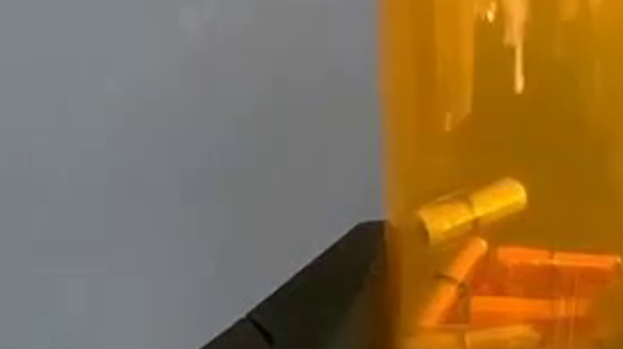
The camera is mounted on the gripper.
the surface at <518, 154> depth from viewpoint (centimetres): 8.0
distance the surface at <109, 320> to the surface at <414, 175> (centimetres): 15.8
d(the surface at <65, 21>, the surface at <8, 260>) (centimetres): 8.2
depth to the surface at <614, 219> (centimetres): 8.1
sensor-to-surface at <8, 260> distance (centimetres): 23.3
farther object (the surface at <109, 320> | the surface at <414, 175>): surface at <109, 320>
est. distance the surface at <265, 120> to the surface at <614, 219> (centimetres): 18.3
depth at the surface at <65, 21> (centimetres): 26.6
